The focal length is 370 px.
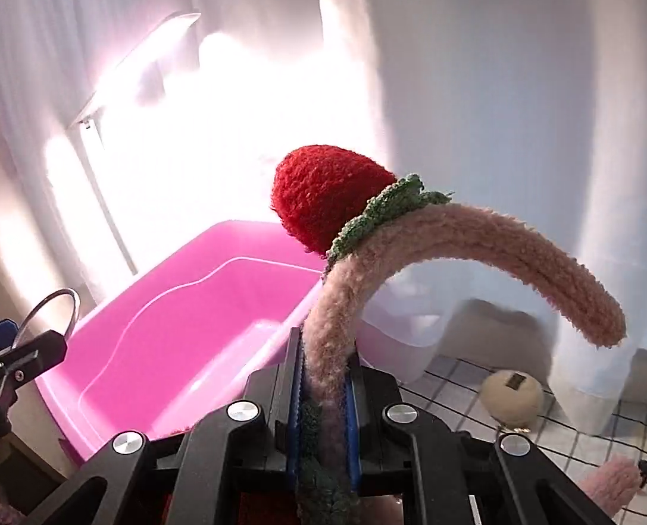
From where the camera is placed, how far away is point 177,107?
19.18 inches

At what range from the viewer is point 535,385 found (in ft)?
1.13

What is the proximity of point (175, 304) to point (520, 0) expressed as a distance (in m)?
0.53

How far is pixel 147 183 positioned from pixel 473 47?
0.54 meters

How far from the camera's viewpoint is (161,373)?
455mm

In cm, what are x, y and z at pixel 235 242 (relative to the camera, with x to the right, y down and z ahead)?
(-12.7, -2.8, 52.1)

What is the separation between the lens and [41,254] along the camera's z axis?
509mm

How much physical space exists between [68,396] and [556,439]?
55.0 cm

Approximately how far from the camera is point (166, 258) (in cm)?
45.7

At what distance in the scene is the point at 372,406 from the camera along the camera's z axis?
8.7 cm

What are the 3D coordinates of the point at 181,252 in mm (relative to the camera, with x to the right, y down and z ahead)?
(-192, -13, 474)

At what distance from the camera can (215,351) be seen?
0.53 meters

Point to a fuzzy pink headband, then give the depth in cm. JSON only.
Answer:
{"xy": [467, 244], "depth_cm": 10.8}

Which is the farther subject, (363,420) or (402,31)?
(402,31)

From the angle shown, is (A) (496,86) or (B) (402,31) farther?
(A) (496,86)

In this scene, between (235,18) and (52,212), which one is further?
(52,212)

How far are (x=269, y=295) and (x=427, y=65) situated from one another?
38.7 cm

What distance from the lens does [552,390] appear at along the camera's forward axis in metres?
0.35
